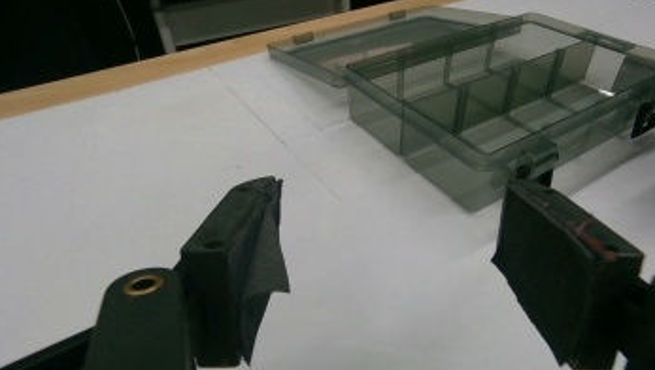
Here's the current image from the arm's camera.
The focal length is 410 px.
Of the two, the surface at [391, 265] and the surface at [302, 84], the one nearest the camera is the surface at [391, 265].
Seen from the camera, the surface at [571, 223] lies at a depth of 7.4 cm.
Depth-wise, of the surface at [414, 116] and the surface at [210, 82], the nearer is the surface at [414, 116].
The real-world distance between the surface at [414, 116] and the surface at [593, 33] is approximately 19.5 cm.
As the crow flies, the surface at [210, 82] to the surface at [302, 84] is 8.1 cm.
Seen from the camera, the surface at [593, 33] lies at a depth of 30.8 cm.
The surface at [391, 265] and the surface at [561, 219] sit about 12.7 cm from each other.
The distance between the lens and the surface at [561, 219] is 7.6 cm.
